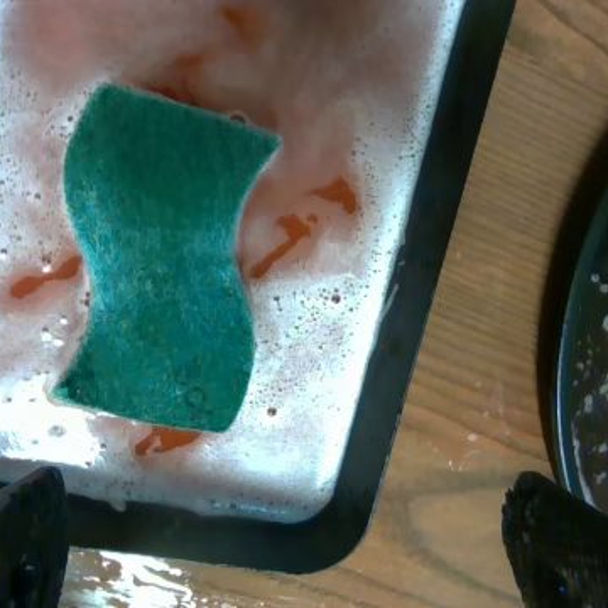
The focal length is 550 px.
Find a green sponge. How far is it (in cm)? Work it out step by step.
Pixel: (166, 161)
Edge pixels: (141, 420), (177, 104)
Span in pixels = sqrt((177 - 141)^2 + (420 - 104)^2) = 318 px
Actual span: about 11.4 cm
Distance = focal length * actual span / span in pixels = 550 * 11.4 / 318 = 19.7 cm
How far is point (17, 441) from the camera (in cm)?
21.3
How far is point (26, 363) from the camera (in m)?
0.209
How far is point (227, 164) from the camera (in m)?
0.198
